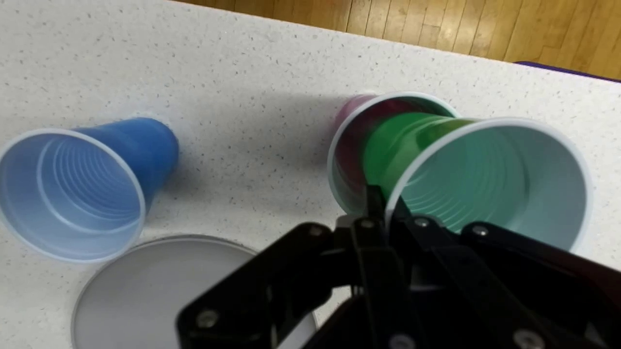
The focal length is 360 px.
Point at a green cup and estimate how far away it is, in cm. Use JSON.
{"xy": [495, 170], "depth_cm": 19.7}
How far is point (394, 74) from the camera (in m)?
0.32
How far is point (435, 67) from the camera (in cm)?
31.7
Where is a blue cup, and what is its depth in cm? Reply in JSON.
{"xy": [85, 175], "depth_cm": 27.8}
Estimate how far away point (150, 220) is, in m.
0.36
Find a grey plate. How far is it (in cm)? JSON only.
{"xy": [137, 293], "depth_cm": 38.1}
